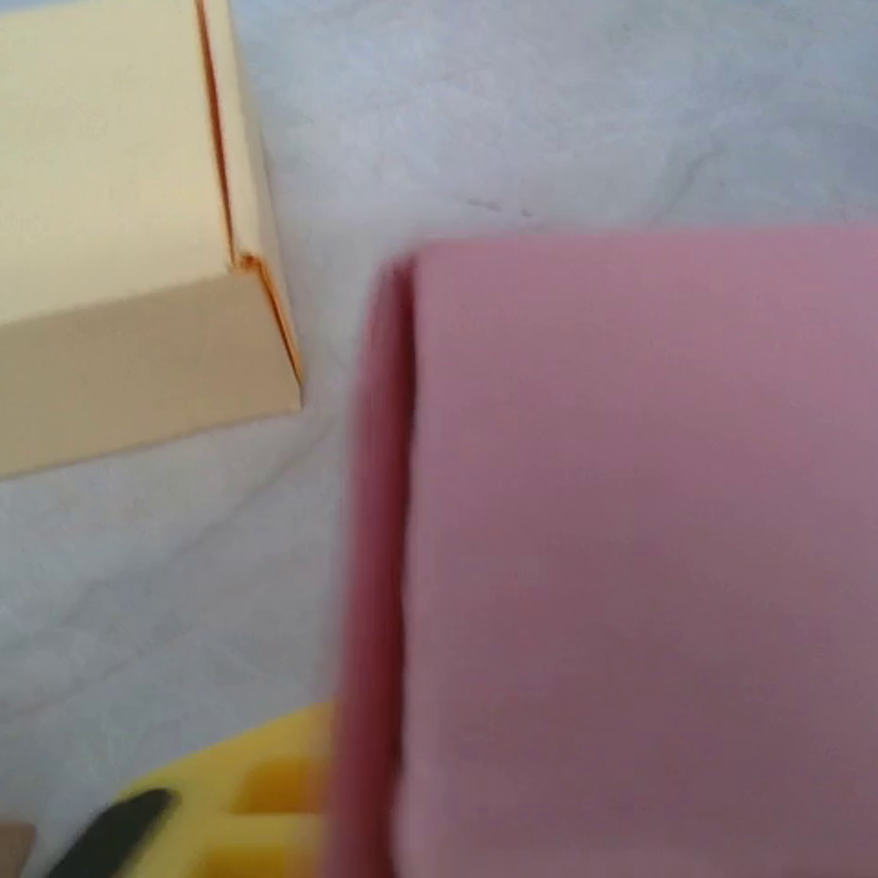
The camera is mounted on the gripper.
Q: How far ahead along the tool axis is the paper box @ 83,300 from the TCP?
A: Only counting the approach direction, the paper box @ 83,300 is forward of the fingertip plane by 58 mm.
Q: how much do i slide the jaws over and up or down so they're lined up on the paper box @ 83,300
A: In its own frame, the gripper should go toward the paper box @ 83,300 by 66 mm to the left and 39 mm up.
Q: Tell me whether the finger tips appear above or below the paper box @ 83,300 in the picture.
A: In the picture, the finger tips are below the paper box @ 83,300.
